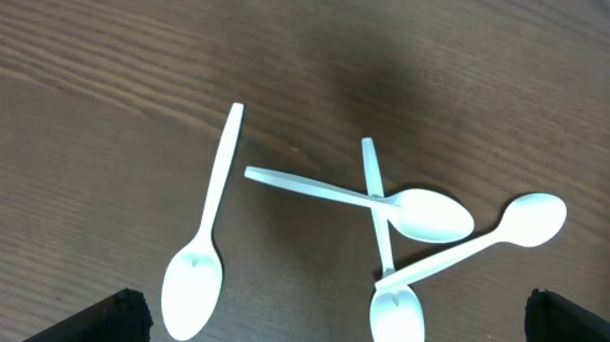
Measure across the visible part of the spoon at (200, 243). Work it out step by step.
True size ≈ 16.6 cm
Edges: (179, 340), (230, 109)
Apparent size = √((230 - 179)² + (340 - 109)²) = 237 px
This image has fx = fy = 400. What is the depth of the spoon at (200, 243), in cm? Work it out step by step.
Depth = focal length × true size / apparent size = 400 × 16.6 / 237 = 28.0 cm
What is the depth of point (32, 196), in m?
0.275
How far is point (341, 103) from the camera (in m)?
0.321
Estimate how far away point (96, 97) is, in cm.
30.0
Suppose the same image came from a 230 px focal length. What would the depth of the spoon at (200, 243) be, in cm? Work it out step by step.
Depth = focal length × true size / apparent size = 230 × 16.6 / 237 = 16.1 cm
